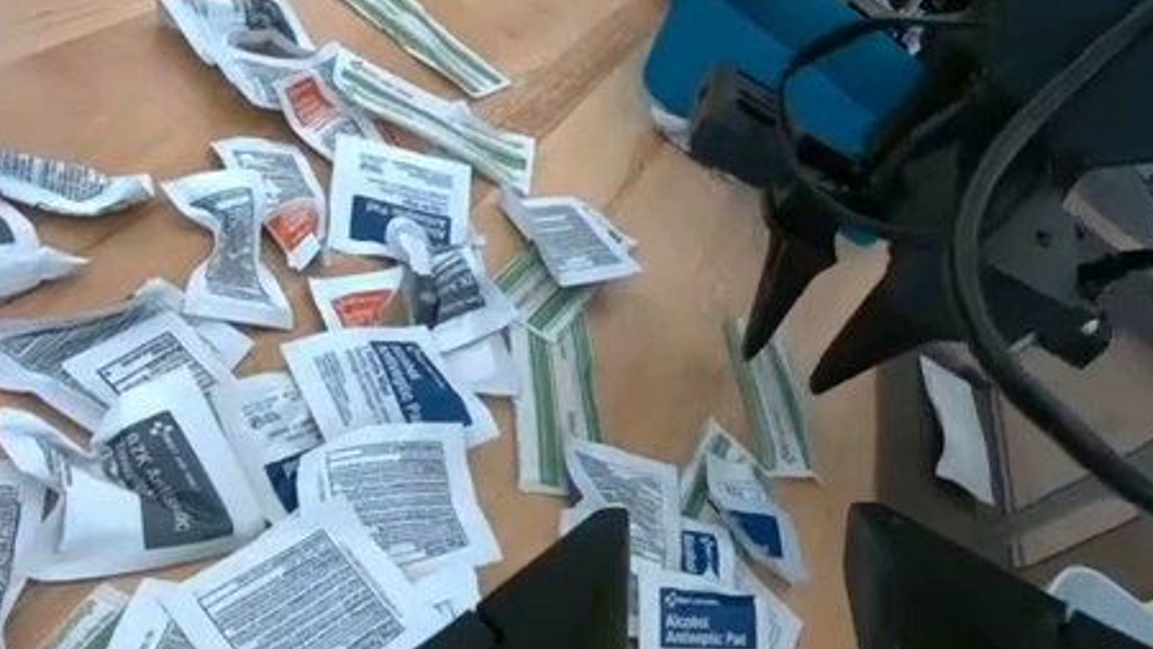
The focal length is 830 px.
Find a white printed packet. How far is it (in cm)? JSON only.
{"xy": [157, 506], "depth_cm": 20.6}
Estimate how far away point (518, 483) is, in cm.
27.5
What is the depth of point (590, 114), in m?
0.42
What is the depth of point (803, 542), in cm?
32.5
